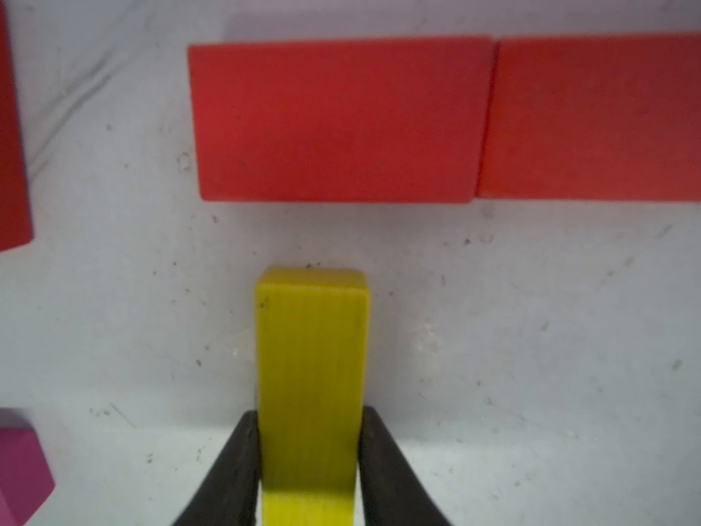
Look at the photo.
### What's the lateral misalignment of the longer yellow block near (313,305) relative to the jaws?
Right 0.1 centimeters

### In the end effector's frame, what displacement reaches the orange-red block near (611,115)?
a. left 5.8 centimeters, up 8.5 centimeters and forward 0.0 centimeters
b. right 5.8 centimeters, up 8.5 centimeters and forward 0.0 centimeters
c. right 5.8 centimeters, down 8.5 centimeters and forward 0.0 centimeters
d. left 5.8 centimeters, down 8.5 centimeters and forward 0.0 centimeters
b

